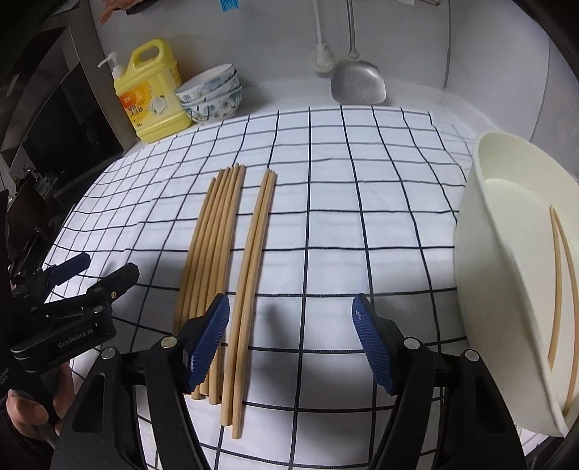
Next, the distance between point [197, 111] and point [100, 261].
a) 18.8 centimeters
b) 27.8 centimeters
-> b)
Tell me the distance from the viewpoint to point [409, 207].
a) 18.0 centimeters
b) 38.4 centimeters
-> a)
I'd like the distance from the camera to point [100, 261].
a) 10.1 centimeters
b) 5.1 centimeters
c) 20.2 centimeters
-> c)
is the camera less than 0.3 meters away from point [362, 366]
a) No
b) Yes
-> b)
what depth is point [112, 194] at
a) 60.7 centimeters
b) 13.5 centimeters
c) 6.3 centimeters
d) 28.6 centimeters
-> d)
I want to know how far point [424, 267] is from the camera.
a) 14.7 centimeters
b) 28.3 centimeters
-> a)
